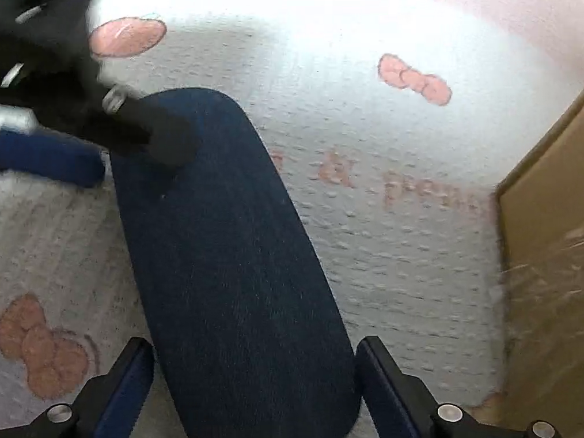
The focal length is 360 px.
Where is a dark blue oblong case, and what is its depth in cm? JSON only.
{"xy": [239, 285], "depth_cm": 12.8}
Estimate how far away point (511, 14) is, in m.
0.239
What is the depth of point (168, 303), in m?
0.129
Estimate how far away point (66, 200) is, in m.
0.172
